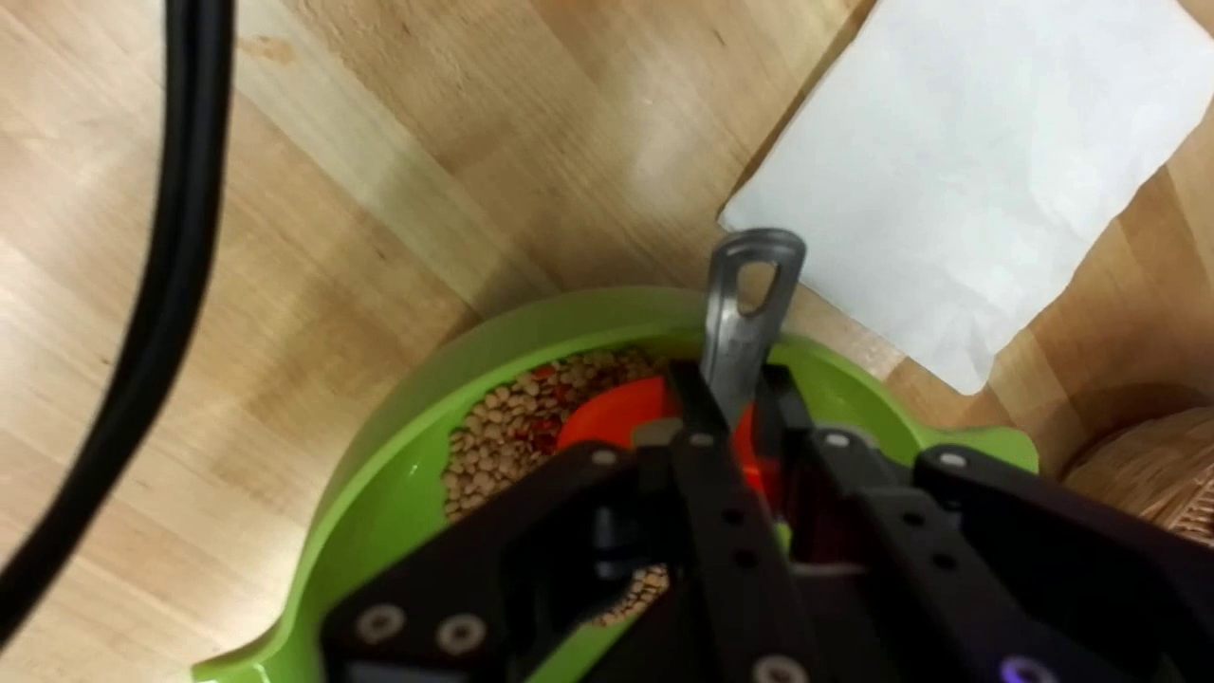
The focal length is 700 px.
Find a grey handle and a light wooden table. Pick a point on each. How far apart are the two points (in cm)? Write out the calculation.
Grey handle: at (742, 322), depth ≈ 15.2 cm
Light wooden table: at (380, 191), depth ≈ 21.8 cm
Gap in the image plane ≈ 10.9 cm
Depth gap = 21.8 - 15.2 = 6.6 cm
Straight-line distance = sqrt(gap in the image plane^2 + depth gap^2) = sqrt(10.9^2 + 6.6^2) = 12.7 cm
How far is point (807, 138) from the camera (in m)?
0.237
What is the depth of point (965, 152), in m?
0.254
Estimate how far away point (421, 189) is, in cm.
22.0
